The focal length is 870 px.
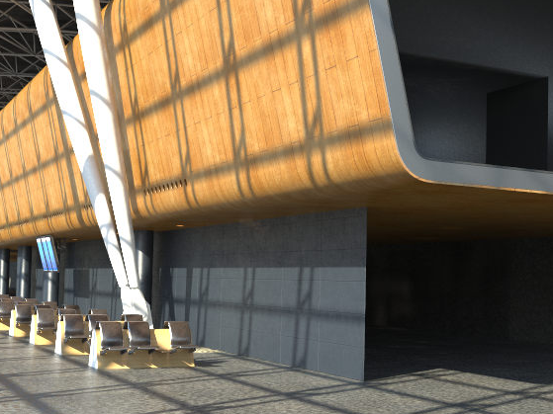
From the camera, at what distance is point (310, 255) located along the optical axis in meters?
16.9

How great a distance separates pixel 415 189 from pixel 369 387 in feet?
12.3

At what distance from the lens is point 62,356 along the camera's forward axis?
734 inches

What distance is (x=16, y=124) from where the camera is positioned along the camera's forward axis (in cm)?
3152

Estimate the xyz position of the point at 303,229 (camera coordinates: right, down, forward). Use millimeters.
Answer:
(533, 453, 17252)

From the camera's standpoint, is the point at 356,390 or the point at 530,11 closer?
the point at 356,390

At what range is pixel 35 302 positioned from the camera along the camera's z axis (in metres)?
30.5

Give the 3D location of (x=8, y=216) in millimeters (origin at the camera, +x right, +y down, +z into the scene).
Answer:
(-11105, 427, 36698)

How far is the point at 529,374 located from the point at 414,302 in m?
15.2

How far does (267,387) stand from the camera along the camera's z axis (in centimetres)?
1385

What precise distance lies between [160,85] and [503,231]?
30.1ft

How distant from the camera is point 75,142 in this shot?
889 inches

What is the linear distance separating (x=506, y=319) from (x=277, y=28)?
16.9m

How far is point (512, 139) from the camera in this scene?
69.4 ft

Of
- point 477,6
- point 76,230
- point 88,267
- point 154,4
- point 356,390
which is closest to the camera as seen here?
point 356,390

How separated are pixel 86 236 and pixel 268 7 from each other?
1806 centimetres

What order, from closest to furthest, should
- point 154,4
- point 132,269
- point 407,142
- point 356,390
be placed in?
point 407,142 < point 356,390 < point 154,4 < point 132,269

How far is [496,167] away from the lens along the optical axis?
11.8 m

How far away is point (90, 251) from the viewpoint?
3228 centimetres

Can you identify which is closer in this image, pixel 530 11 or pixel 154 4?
pixel 154 4

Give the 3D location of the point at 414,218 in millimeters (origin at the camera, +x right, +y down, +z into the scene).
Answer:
(2803, 243, 17668)

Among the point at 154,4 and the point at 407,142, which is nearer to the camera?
the point at 407,142

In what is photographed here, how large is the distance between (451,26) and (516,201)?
6.84 metres
